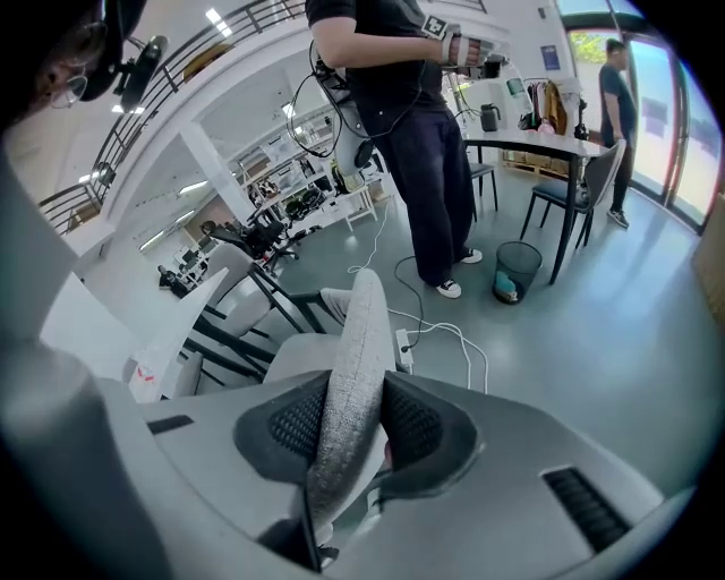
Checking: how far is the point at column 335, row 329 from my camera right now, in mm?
1174 millimeters
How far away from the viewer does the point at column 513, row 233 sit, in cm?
108.6 centimeters
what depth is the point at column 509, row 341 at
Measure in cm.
68.0 centimeters
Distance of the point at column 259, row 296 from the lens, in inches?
38.4 inches
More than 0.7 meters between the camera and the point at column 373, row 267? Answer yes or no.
yes
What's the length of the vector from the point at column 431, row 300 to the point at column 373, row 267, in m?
0.606 meters
